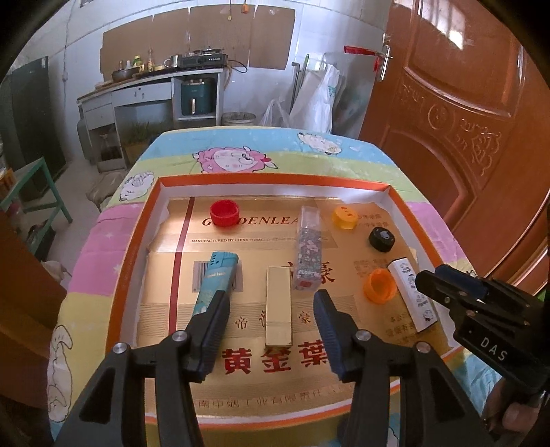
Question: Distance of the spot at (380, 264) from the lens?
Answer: ~7.7 in

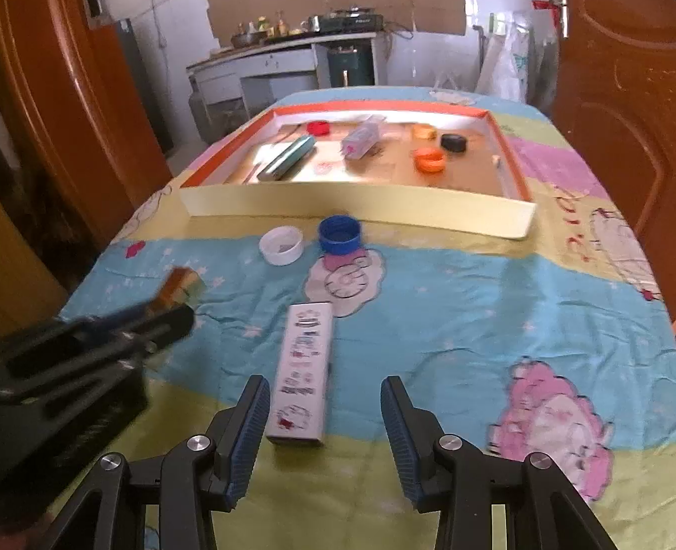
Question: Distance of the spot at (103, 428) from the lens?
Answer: ~2.5 in

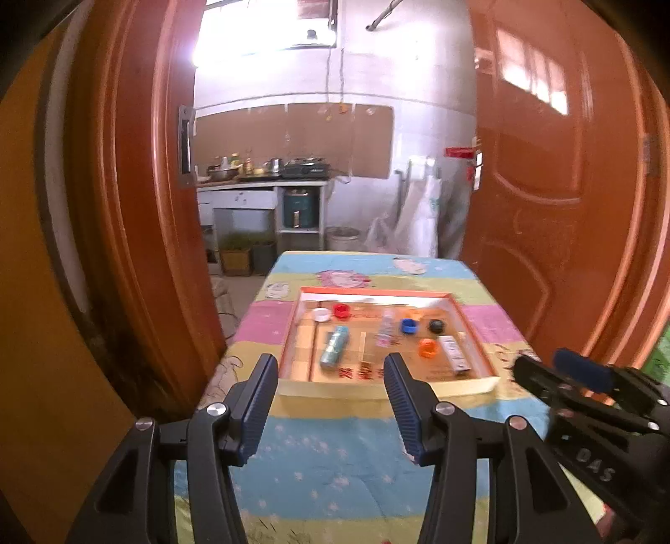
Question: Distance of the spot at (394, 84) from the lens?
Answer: ~62.4 in

